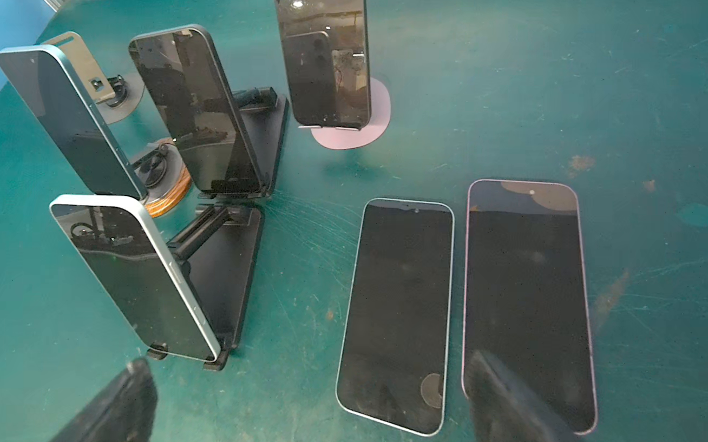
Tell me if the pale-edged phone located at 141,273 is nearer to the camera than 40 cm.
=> yes
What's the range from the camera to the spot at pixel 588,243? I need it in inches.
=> 11.1 in
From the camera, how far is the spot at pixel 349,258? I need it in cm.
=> 31.0 cm
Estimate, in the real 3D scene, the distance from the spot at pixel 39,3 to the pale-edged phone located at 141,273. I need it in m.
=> 0.724 m
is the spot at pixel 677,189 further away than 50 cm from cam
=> no
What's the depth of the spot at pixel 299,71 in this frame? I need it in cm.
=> 28.6 cm
